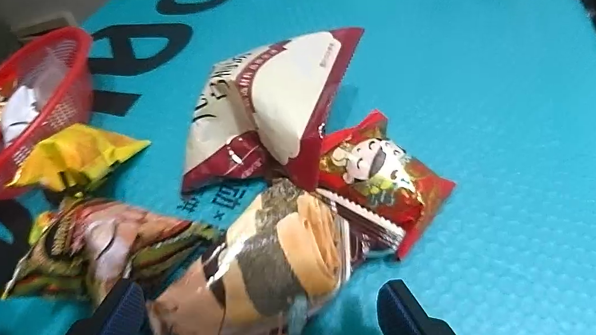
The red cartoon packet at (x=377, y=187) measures 38 mm across.
